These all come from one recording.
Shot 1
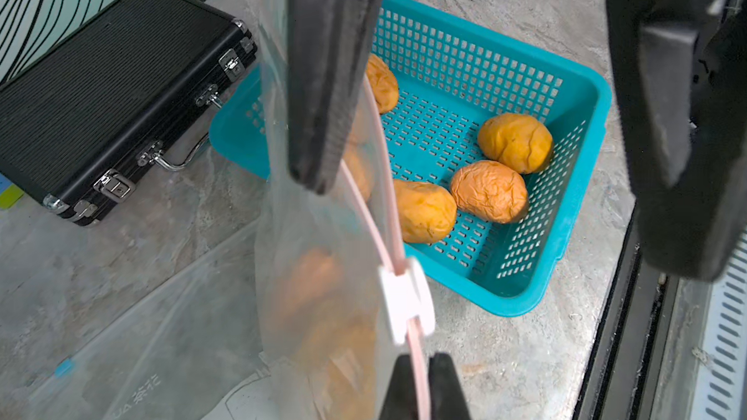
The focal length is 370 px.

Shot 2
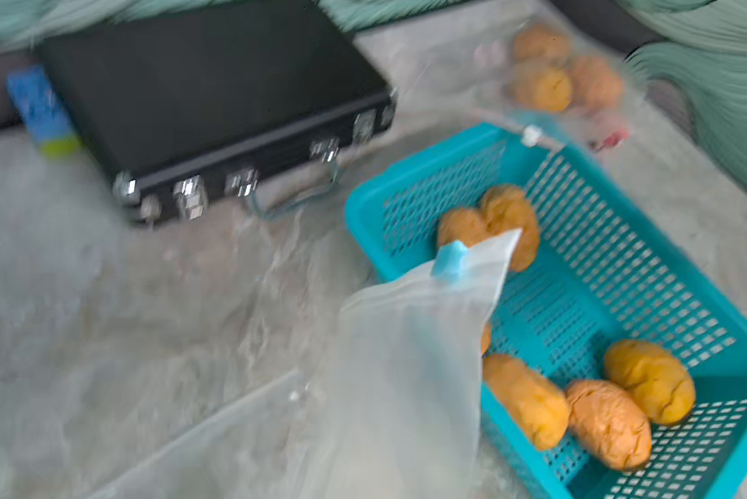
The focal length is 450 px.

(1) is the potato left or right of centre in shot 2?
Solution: right
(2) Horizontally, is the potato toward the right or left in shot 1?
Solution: right
